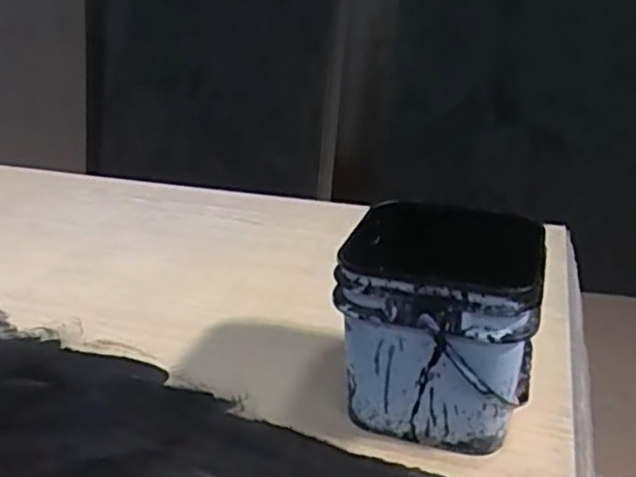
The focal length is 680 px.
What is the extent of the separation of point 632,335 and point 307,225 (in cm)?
178.9

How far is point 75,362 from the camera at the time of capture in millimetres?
869

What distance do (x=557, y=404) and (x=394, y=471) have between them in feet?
0.722

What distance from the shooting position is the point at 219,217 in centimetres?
127.3

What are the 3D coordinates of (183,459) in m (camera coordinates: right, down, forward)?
(-0.142, 0.232, 0.711)

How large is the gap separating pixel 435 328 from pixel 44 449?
432 mm

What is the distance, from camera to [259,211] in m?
1.286

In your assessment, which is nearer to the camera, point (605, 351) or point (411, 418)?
point (411, 418)

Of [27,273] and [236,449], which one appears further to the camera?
[27,273]

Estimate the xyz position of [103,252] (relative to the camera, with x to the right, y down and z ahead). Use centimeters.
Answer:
(-36.7, 2.3, 115.2)

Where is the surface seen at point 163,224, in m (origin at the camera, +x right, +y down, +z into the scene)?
(-0.290, -0.025, 1.268)

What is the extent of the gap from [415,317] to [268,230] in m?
0.588

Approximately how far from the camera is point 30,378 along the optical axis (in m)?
0.823

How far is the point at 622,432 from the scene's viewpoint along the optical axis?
1.942m

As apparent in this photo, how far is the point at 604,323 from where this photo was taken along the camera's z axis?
8.609 feet

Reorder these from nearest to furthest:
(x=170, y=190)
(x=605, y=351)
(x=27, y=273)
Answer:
1. (x=27, y=273)
2. (x=170, y=190)
3. (x=605, y=351)

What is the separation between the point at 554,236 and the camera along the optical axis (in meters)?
1.168

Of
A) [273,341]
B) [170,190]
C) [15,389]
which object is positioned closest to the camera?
[15,389]

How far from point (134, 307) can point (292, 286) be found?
0.235 m

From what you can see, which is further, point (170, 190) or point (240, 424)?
point (170, 190)

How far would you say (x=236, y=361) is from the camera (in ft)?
2.809

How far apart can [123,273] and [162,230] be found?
180 millimetres

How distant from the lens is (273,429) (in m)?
0.735
